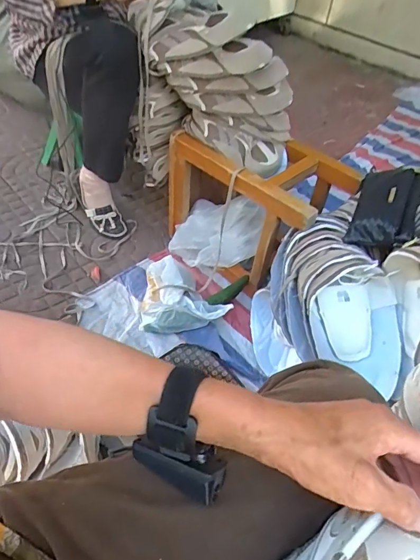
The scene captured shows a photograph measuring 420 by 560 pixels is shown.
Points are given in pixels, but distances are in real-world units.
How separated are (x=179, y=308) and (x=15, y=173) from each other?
2.527 feet

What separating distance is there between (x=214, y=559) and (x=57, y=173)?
48.15 inches

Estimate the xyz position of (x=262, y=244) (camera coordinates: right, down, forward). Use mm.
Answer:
(115, -78, 886)

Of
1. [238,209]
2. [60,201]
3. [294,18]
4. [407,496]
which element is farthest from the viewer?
[294,18]

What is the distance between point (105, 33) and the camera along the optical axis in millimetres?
799

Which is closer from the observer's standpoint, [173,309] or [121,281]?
[173,309]

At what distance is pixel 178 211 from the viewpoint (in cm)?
107.4

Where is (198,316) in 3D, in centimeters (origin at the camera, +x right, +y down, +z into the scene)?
(-2.7, 8.1, 90.9)

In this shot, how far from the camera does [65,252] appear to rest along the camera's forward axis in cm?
107.0

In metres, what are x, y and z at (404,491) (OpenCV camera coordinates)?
(0.116, 0.126, 0.241)

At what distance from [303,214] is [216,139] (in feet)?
0.84

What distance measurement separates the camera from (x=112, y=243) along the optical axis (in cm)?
110.4

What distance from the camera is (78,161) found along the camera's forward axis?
3.523 feet

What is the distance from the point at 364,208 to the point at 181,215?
0.49 meters

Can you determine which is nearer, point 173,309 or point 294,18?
point 173,309

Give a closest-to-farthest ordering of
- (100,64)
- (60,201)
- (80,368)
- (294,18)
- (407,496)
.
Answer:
(407,496) → (80,368) → (100,64) → (60,201) → (294,18)

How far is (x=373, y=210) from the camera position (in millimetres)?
753

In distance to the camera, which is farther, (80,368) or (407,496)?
(80,368)

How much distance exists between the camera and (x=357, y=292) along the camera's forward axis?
0.74 m

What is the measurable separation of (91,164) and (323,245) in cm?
59.5

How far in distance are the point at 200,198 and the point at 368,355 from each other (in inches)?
22.29

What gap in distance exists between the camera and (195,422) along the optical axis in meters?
0.27

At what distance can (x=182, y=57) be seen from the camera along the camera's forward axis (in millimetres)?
736
